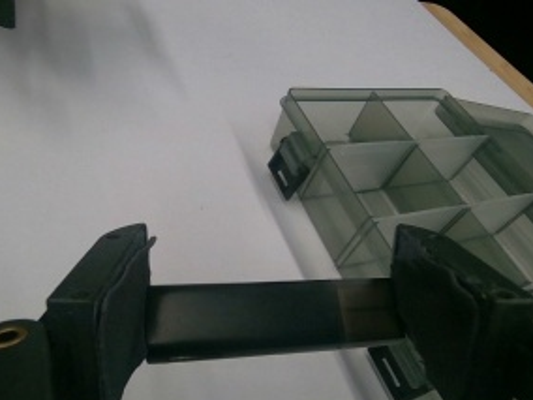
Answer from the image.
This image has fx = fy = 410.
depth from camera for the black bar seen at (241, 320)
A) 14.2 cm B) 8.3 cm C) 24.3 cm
B)
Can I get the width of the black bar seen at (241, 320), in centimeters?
1.4 cm
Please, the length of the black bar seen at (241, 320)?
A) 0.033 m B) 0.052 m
B)
